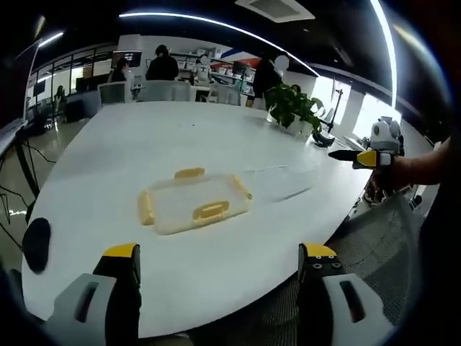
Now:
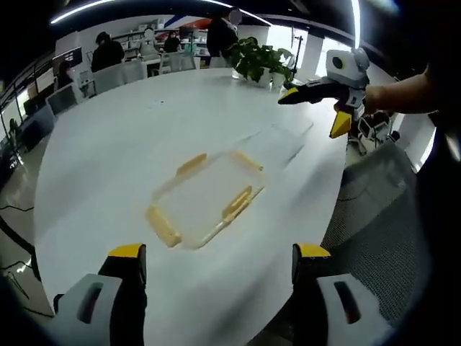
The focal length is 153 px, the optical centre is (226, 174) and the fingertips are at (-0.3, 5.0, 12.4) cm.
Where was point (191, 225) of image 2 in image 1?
[166, 216]
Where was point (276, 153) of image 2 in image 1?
[273, 189]
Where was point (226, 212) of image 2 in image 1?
[197, 214]
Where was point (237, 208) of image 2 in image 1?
[209, 216]
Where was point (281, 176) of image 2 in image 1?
[266, 208]
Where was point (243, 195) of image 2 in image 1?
[216, 206]
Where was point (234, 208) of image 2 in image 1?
[205, 214]
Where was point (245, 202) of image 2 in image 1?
[220, 215]
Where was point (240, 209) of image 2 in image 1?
[213, 219]
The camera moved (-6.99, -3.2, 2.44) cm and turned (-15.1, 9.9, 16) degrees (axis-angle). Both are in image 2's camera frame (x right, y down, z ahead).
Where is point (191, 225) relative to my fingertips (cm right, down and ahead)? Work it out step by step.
Same point in image 1: (166, 216)
Lens distortion: too large to triangulate
Depth by eye ≈ 19.4 cm
Right of the camera ≈ -4.6 cm
Down from the camera ≈ 6.9 cm
Offset = (right, down, depth) - fingertips = (-4.6, 6.9, 19.4) - (-0.3, 5.0, 12.4) = (-4.3, 1.9, 7.0) cm
Would the fingertips close on that exact spot? no
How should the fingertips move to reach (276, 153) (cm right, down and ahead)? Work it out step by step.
Same point in image 1: (273, 189)
Lens distortion: small
Corrected for the turn = (273, 189) rotated by (15.1, -9.9, -16) degrees = (243, 139)
Parallax in x = 243 - 276 = -33 px
Pixels from centre = 243 - 226 = 17 px
Depth = (focal length · move right - pixels from centre · move ahead) / parallax = (153 · (-6.99) - 17 · 2.44) / (-33) = (-1069.47 - 41.48) / (-33) = -1110.95 / (-33) = 33.7 cm
Right of the camera ≈ 11.6 cm
Down from the camera ≈ -4.9 cm
Offset = (right, down, depth) - fingertips = (11.6, -4.9, 33.7) - (-0.3, 5.0, 12.4) = (11.9, -9.9, 21.3) cm
Would the fingertips close on that exact spot? no
